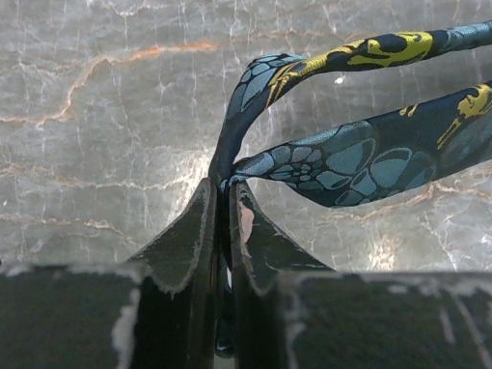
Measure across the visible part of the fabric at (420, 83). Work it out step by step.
Actual span: about 6.2 cm
Endpoints: (411, 32), (437, 178)
Span in pixels = sqrt((437 - 411)^2 + (178 - 32)^2) = 148 px
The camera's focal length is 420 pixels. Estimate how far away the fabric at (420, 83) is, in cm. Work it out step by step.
Depth = focal length * actual span / span in pixels = 420 * 6.2 / 148 = 17.6 cm
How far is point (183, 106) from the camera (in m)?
0.26
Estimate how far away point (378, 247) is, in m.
0.23
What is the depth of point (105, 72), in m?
0.27
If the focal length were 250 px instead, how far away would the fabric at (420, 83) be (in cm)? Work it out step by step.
Depth = focal length * actual span / span in pixels = 250 * 6.2 / 148 = 10.5 cm
